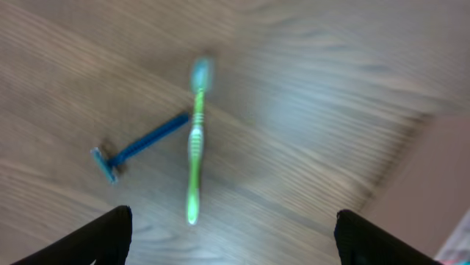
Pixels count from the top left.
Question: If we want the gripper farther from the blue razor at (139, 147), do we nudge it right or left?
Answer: Right

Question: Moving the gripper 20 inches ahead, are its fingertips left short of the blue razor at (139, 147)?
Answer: Nope

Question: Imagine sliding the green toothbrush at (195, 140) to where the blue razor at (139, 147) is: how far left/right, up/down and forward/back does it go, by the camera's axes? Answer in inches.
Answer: Left 2.5 inches, then down 0.3 inches, then back 0.1 inches

